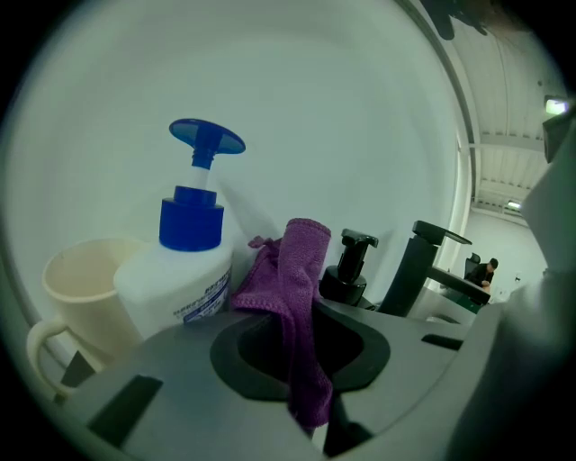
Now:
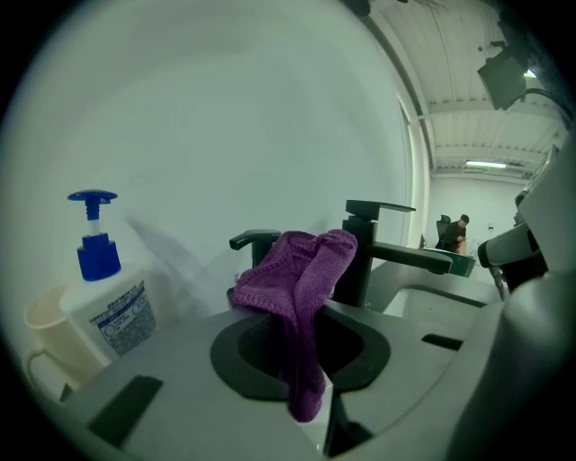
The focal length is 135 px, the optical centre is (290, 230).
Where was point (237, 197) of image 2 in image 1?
[335, 195]
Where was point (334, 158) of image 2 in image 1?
[407, 177]
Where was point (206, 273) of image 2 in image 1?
hidden
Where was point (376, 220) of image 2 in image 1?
[439, 245]
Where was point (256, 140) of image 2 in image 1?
[358, 145]
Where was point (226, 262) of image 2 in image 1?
hidden
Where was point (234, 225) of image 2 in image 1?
[327, 221]
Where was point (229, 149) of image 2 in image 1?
[338, 148]
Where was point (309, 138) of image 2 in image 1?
[393, 154]
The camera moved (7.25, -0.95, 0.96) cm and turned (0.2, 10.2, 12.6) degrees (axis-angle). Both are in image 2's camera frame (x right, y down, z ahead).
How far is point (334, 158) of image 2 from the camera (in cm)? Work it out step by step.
Match in image 1: (407, 177)
Lens distortion: too large to triangulate
Depth by eye ≈ 21.8 cm
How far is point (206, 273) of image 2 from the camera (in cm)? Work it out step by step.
Match in image 1: hidden, so can't triangulate
Depth by eye ≈ 13.1 cm
